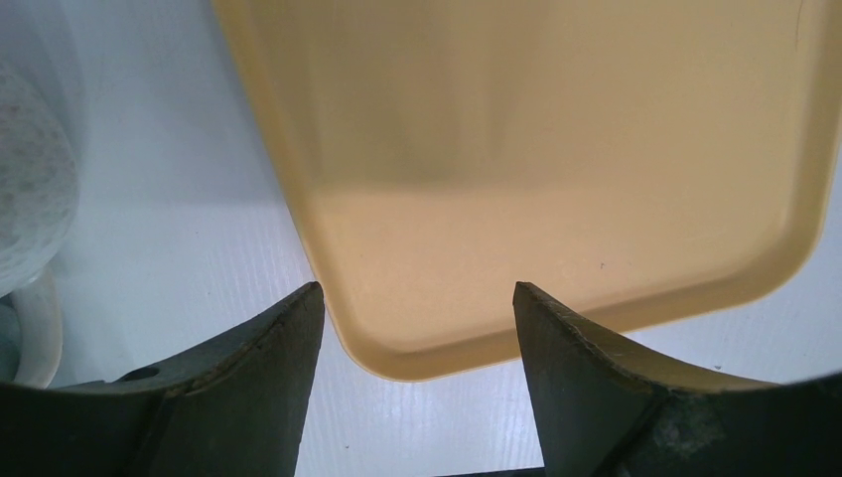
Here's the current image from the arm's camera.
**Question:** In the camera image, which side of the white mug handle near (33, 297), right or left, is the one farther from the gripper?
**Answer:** Left

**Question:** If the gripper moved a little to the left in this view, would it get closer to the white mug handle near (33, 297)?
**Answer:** Yes

